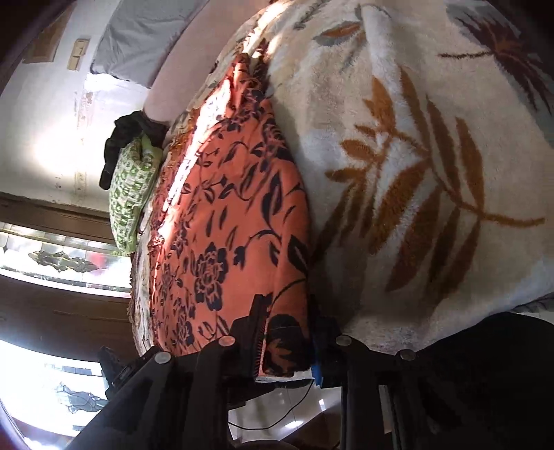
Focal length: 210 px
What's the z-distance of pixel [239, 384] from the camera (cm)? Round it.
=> 6 cm
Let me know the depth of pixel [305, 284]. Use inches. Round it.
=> 4 in
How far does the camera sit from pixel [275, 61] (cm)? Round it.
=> 21 cm
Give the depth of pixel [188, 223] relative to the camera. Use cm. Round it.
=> 27 cm
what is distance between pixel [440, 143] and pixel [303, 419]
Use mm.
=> 807 mm
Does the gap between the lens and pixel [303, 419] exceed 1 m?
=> no
